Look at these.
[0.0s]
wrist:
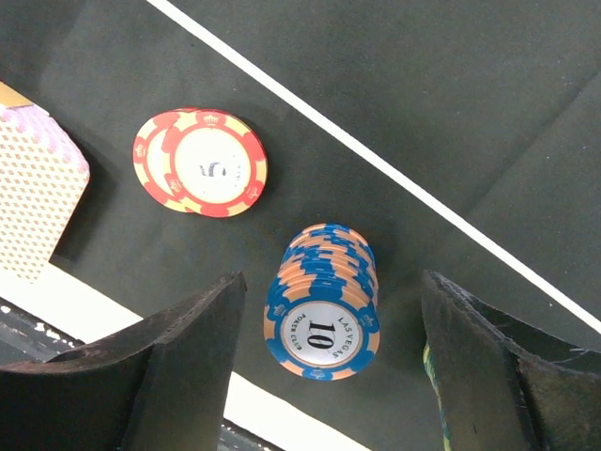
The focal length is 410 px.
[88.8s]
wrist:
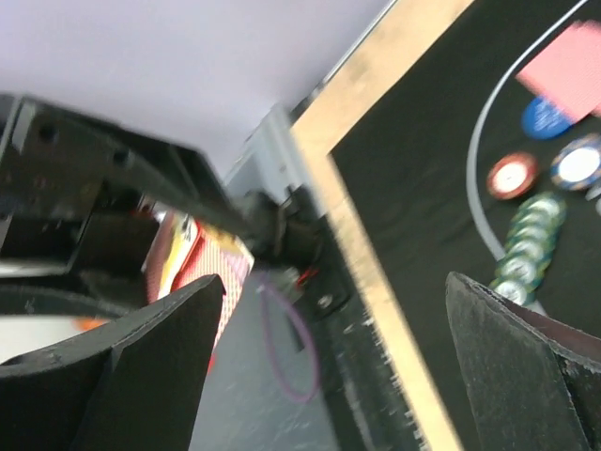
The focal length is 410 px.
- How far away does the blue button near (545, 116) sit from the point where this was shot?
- 371 mm
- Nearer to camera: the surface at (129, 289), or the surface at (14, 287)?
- the surface at (14, 287)
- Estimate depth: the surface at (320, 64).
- 694 mm
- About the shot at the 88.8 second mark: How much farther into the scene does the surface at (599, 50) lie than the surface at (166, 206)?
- 126 mm
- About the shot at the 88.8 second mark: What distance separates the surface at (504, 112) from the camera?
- 408 mm
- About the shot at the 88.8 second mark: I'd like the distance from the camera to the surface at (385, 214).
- 499 mm
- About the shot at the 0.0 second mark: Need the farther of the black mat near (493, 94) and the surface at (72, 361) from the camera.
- the black mat near (493, 94)
